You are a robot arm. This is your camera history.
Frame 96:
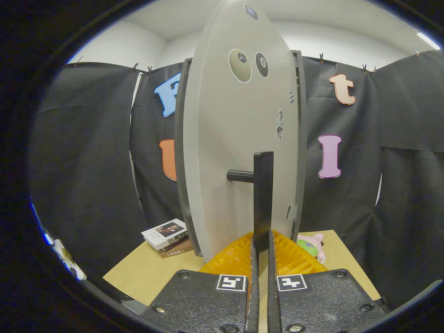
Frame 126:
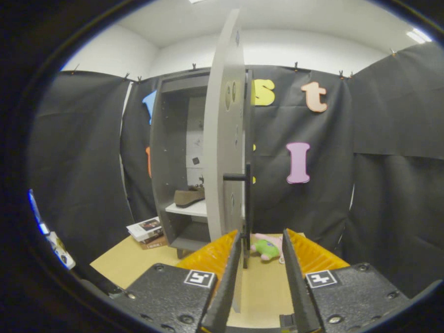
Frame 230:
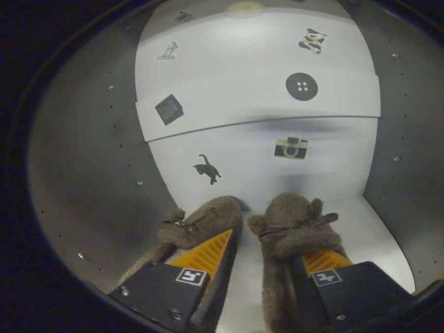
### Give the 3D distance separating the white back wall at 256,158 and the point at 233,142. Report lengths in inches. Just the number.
1.5

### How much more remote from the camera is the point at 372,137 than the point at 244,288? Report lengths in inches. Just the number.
0.8

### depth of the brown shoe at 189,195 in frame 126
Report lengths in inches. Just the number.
27.2

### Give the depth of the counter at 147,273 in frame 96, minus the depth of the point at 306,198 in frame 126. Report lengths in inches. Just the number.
-19.3

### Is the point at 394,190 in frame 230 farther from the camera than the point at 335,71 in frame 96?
No.

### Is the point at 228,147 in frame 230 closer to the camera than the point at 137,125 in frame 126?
Yes.

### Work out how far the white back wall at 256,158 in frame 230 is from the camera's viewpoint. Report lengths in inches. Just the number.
8.0

